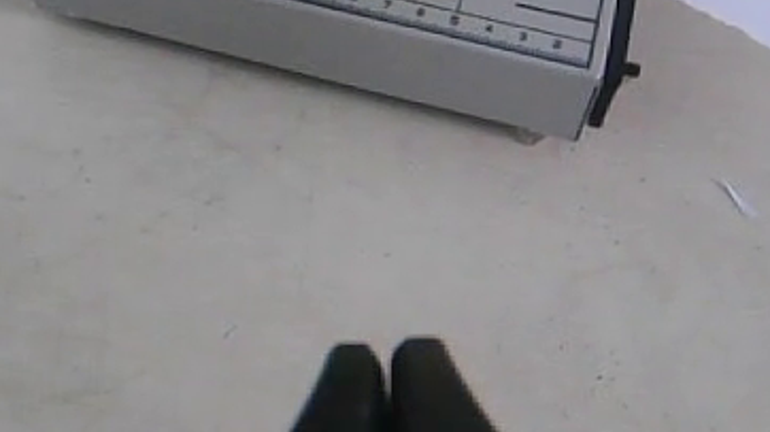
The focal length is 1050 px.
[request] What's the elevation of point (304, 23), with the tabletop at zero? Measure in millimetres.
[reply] 31 millimetres
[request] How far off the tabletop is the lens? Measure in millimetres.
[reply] 268 millimetres
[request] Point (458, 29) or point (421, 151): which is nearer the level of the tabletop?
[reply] point (421, 151)
